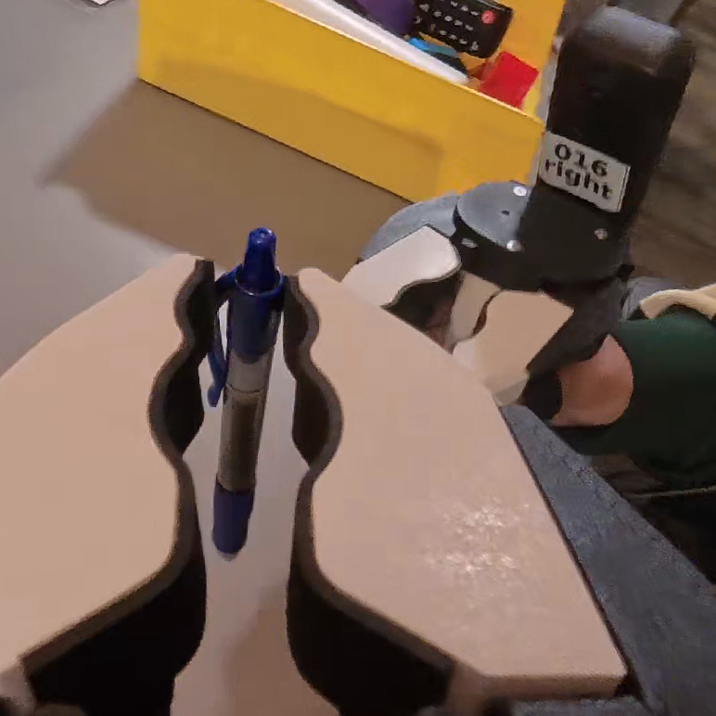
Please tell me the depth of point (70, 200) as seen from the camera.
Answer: 43.3 cm
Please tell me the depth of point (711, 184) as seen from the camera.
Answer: 231.6 cm
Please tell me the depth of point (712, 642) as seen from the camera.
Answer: 7.2 cm
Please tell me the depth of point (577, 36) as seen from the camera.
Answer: 28.2 cm
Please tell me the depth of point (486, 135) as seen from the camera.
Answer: 48.7 cm
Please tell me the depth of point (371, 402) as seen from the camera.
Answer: 9.6 cm
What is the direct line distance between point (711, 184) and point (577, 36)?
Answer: 226.9 cm
